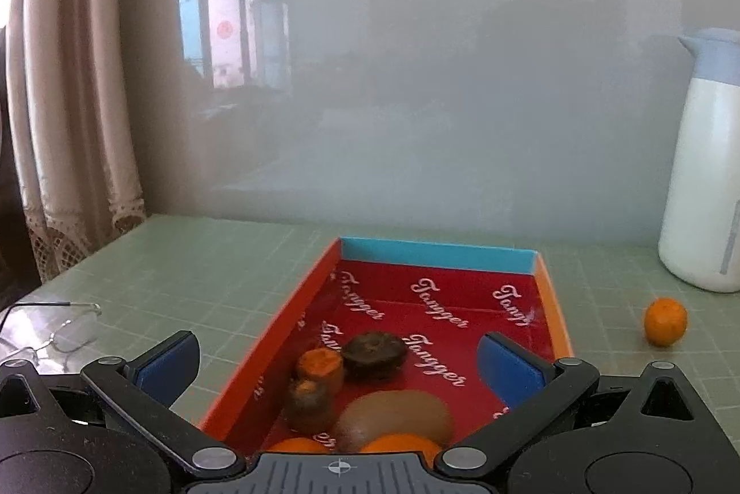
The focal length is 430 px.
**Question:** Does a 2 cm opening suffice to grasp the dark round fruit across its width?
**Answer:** No.

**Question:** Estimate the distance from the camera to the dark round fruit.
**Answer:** 26.4 cm.

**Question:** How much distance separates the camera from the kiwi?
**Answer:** 18.9 cm.

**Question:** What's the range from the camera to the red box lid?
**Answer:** 26.1 cm.

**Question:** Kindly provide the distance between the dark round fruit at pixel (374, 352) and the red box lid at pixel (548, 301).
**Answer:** 12.2 cm.

